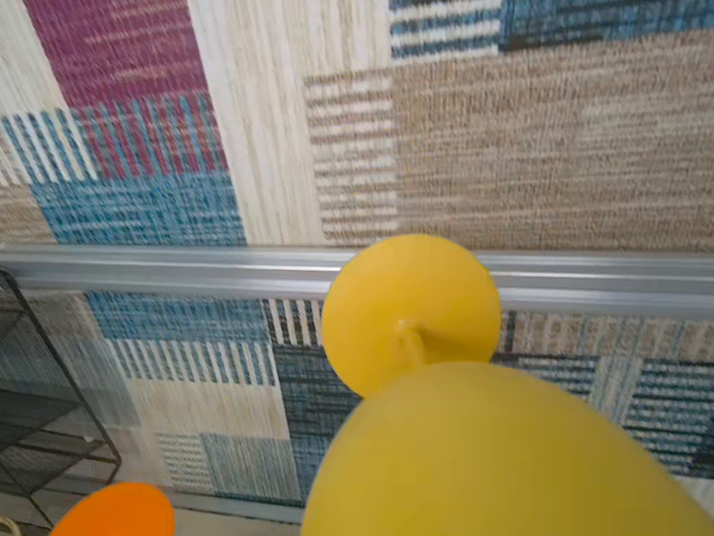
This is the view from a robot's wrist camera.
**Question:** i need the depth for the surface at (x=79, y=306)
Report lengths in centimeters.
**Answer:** It's 54.3 cm away.

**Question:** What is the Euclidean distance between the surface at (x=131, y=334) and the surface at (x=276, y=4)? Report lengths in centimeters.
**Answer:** Estimated: 37.2 cm.

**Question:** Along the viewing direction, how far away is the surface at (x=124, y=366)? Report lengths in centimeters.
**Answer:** 58.2 cm.

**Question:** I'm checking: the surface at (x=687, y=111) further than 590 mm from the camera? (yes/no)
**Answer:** No.

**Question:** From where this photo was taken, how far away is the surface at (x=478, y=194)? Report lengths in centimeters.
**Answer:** Roughly 42.5 cm.

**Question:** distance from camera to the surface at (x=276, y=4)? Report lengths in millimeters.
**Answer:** It's roughly 363 mm from the lens.

